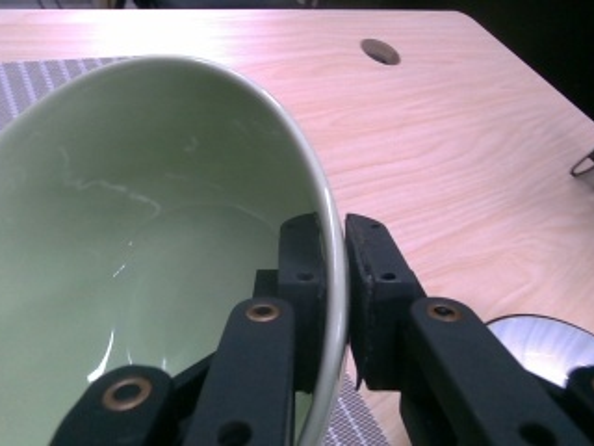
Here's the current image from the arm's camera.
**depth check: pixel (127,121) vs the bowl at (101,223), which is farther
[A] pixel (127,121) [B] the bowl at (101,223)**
[B]

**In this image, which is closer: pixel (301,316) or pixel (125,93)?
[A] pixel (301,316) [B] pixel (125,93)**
[A]

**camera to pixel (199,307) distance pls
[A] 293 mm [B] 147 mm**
[B]

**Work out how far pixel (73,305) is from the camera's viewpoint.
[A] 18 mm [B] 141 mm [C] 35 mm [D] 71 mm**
[B]

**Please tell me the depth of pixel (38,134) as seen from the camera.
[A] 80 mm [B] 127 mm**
[B]

